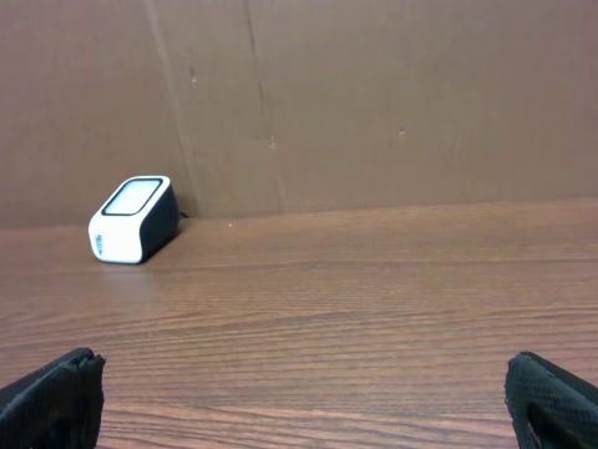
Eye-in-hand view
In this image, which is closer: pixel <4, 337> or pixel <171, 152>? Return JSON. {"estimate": "pixel <4, 337>"}
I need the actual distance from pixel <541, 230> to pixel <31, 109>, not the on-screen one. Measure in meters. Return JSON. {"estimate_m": 0.794}
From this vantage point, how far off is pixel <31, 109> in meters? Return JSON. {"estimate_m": 0.681}
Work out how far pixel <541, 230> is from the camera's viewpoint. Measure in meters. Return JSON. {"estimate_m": 0.490}
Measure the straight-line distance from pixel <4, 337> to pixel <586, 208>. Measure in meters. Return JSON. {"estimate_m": 0.729}
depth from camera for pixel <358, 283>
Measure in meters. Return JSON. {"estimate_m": 0.448}
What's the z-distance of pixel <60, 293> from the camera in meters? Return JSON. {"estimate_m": 0.527}
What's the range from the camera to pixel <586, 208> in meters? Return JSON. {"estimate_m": 0.522}
